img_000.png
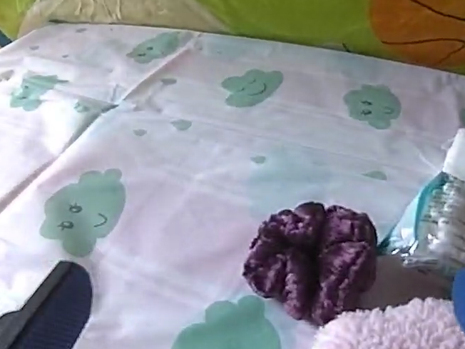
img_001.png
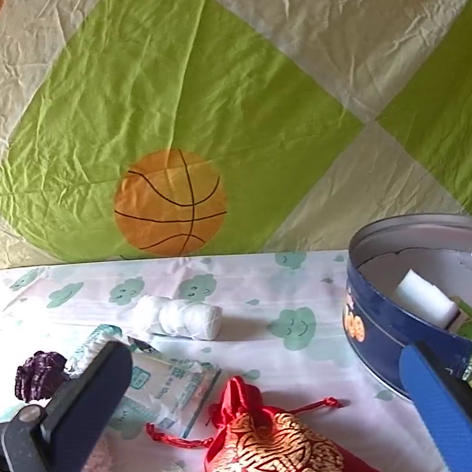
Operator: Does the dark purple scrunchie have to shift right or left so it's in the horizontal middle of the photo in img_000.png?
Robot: left
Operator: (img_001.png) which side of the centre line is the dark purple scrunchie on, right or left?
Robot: left
